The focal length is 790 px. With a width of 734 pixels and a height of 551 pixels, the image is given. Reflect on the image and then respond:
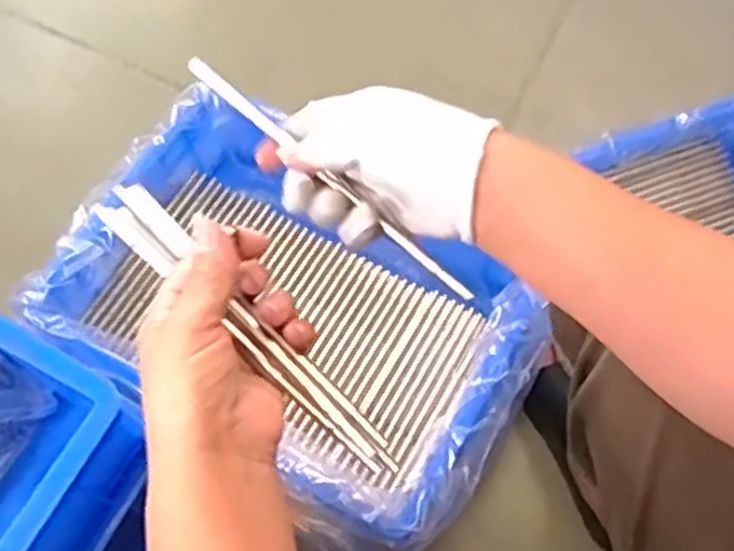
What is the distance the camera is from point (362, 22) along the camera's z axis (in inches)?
41.04

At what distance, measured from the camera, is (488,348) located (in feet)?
2.330

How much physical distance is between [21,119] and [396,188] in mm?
861

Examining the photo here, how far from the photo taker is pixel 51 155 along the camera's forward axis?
3.561 ft

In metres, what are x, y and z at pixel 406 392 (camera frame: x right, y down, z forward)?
(0.038, 0.113, 0.761)

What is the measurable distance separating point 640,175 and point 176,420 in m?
0.691

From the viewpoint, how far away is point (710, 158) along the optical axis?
2.945ft

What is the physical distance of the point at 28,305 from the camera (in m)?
0.722

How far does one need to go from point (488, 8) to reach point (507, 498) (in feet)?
1.967

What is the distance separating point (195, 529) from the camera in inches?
13.50

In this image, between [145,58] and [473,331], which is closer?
[473,331]

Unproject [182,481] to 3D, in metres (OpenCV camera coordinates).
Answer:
(-0.081, 0.091, 0.350)

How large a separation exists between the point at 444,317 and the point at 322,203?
36.7 centimetres

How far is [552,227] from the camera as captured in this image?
38.5cm

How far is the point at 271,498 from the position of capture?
0.366 metres

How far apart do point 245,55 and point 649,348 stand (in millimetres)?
833

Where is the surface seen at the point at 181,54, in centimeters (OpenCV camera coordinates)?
(-25.0, -29.8, 108.2)

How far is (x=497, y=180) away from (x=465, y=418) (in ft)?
1.086

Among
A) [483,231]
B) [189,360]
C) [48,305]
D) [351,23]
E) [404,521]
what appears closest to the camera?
[189,360]

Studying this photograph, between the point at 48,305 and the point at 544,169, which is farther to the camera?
the point at 48,305

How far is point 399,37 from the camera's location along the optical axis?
40.74 inches

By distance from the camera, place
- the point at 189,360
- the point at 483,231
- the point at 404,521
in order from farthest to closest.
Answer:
the point at 404,521, the point at 483,231, the point at 189,360

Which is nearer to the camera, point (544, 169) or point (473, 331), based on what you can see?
point (544, 169)
